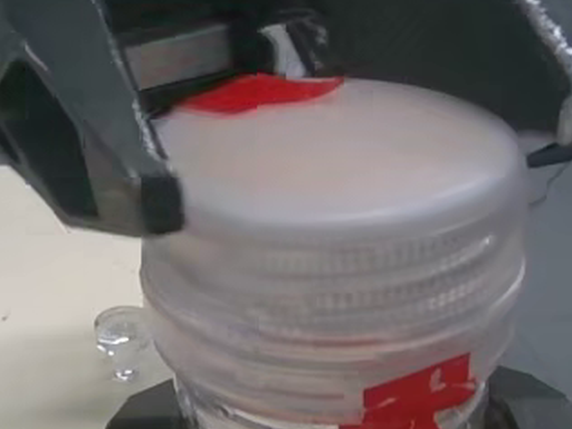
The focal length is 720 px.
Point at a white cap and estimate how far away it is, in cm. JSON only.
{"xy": [343, 259], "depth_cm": 5.6}
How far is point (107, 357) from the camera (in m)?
0.370
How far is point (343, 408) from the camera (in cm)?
6.5
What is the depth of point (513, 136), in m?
0.068
